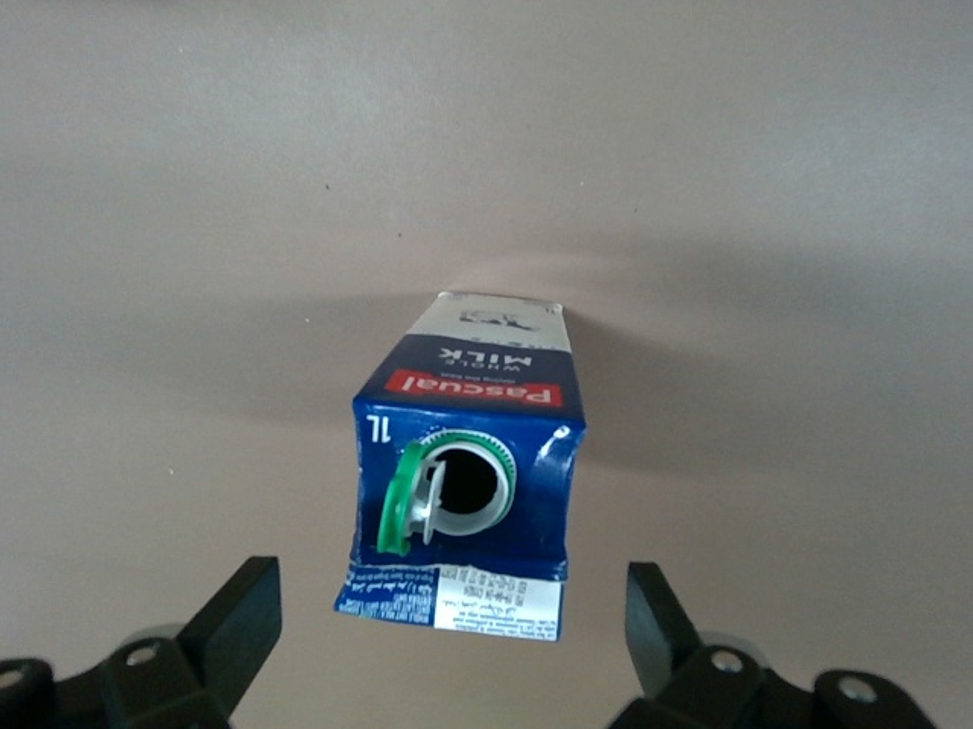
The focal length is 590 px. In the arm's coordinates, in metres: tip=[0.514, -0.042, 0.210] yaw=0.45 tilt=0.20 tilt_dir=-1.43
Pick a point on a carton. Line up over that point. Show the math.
Carton: at (467, 416)
Going straight down, the gripper lands at: (460, 559)
Gap right in the image: about 0.002 m
Gap up in the image: about 0.043 m
Image right, in the arm's axes = (cos(yaw), sin(yaw)) = (cos(0.45), sin(0.45)) = (0.900, 0.435)
Image up, in the arm's axes = (-sin(yaw), cos(yaw)) = (-0.435, 0.900)
Move = gap right * image right + gap up * image up = 0.002 * (0.900, 0.435) + 0.043 * (-0.435, 0.900) = (-0.017, 0.040) m
New position = tip + move = (0.514, -0.042) + (-0.017, 0.040) = (0.497, -0.002) m
Length of the move = sqrt((-0.017)^2 + 0.040^2) = 0.043 m
Already lined up (within 0.02 m)? 0.043 >= 0.02, so no
